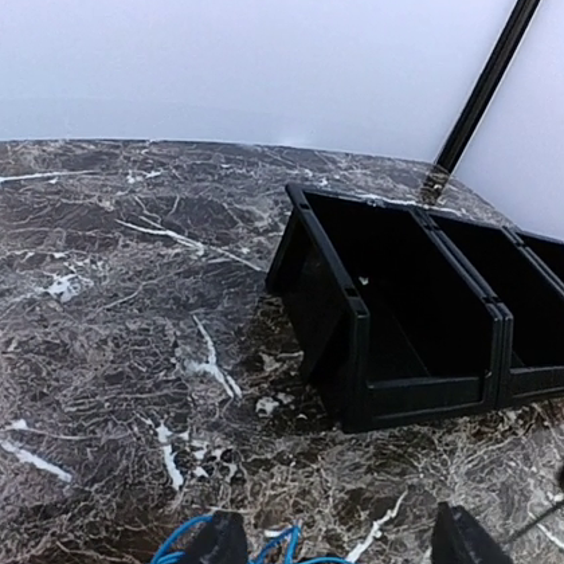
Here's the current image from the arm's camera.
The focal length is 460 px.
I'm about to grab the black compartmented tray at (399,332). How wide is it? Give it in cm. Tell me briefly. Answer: Something like 16.3 centimeters.
